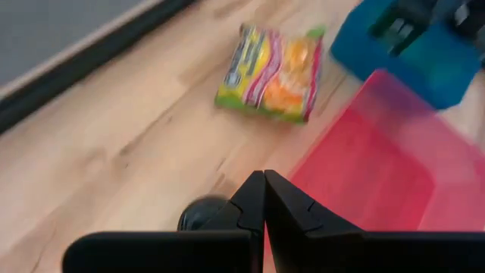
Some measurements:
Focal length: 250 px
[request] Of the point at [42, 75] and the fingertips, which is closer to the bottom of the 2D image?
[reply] the fingertips
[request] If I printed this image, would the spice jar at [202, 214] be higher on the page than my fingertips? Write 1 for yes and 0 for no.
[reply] 0
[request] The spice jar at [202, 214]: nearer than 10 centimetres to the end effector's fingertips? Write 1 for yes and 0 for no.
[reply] 1
